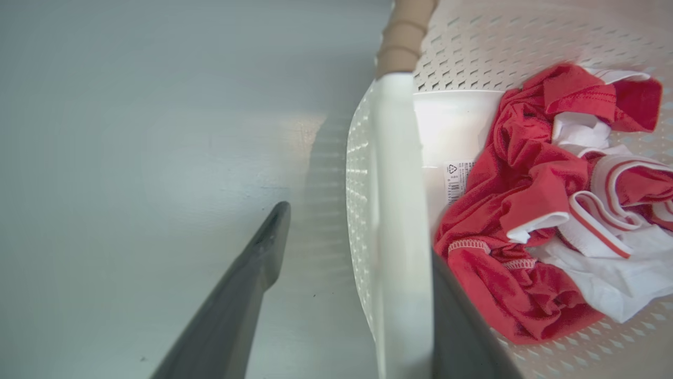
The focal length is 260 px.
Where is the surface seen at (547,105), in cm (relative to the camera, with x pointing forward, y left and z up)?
(19.2, -16.2, 7.3)

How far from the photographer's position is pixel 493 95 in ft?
0.687

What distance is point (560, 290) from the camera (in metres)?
0.175

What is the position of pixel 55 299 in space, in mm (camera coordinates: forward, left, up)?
(180, 213, -76)

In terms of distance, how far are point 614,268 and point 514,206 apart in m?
0.073

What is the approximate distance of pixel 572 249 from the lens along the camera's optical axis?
17.2 cm

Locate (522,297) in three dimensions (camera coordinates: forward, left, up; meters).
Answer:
(0.179, -0.133, -0.070)

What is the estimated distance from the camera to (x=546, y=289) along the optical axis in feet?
0.582

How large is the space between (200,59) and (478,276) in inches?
10.24

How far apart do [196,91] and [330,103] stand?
0.103 metres

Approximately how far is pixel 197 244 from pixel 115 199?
0.067 m

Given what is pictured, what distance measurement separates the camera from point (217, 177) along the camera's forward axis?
0.657 ft

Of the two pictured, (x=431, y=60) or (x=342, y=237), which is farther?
(x=342, y=237)

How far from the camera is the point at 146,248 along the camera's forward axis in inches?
7.62

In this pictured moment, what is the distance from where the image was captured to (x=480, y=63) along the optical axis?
0.170m

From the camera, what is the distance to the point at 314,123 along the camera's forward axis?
21.3 centimetres

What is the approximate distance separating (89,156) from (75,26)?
93 millimetres

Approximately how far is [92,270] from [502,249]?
0.305 m

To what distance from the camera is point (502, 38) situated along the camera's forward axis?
0.145 meters
